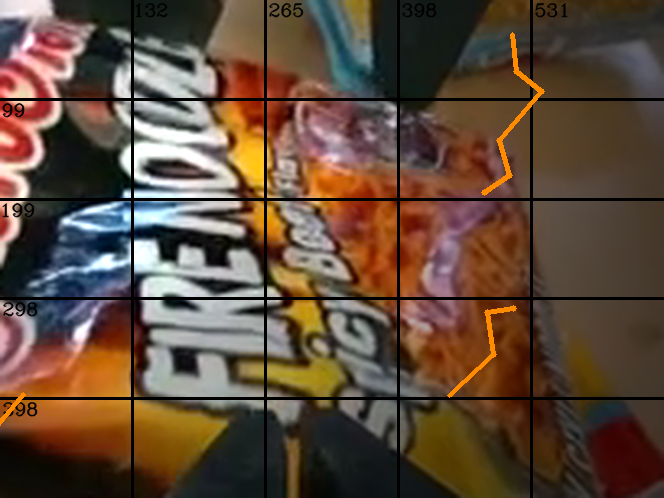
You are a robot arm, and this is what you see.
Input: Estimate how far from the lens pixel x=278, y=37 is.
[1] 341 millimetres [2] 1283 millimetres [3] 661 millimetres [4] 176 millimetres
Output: 1
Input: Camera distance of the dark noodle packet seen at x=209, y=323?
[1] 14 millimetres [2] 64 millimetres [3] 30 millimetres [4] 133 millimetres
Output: 4
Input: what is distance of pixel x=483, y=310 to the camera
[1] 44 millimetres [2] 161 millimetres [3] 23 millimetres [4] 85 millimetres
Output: 2
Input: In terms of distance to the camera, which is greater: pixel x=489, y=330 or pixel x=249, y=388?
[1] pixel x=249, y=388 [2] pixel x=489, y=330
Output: 2
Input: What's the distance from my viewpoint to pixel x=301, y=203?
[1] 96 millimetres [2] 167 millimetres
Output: 2
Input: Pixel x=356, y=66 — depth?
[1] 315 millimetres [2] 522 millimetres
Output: 1
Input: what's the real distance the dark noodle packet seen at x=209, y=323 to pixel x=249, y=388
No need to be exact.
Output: 12 millimetres
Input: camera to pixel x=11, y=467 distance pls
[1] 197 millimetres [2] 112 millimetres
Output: 2
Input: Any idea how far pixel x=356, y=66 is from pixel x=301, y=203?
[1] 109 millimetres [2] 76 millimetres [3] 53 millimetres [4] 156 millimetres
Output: 4
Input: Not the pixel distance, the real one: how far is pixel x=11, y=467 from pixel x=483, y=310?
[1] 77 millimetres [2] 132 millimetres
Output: 1
